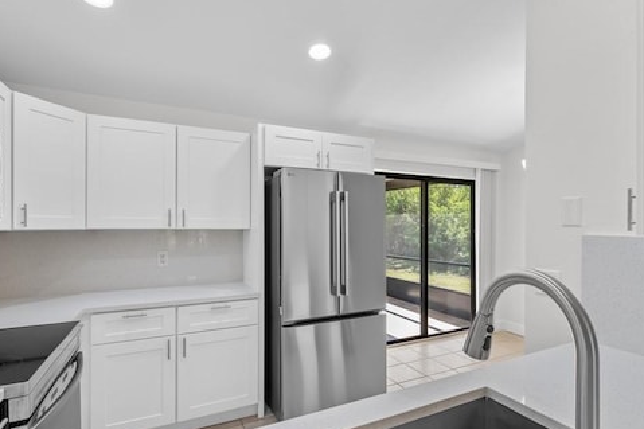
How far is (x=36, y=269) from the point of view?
8.47 ft

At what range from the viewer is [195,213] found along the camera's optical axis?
2.77 metres

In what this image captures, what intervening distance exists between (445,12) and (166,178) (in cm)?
220

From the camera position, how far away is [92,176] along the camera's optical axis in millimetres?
2494

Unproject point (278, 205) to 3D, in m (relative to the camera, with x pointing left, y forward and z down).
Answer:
(0.29, 2.62, -0.06)

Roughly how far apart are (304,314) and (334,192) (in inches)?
35.4

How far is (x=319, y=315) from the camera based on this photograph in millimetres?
2598

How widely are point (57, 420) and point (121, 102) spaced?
88.3 inches

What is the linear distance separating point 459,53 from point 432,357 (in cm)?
286

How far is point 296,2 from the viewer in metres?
2.24

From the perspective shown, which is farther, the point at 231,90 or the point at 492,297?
the point at 231,90

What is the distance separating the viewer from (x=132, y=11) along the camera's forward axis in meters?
2.19

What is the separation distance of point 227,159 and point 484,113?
8.54ft

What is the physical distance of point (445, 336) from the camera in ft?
14.1

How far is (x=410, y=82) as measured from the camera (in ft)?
10.2

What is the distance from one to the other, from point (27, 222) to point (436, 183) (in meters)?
3.81

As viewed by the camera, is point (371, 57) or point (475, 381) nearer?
point (475, 381)

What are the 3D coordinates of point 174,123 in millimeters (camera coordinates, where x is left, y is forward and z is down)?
(1164, 3040, -717)

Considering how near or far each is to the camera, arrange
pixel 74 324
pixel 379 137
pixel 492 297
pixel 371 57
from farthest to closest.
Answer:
pixel 379 137 → pixel 371 57 → pixel 74 324 → pixel 492 297

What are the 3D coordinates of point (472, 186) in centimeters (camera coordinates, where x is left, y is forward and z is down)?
(-197, 468, -36)

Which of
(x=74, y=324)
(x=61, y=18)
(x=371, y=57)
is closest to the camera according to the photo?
(x=74, y=324)

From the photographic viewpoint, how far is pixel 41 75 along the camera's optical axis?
2.55m
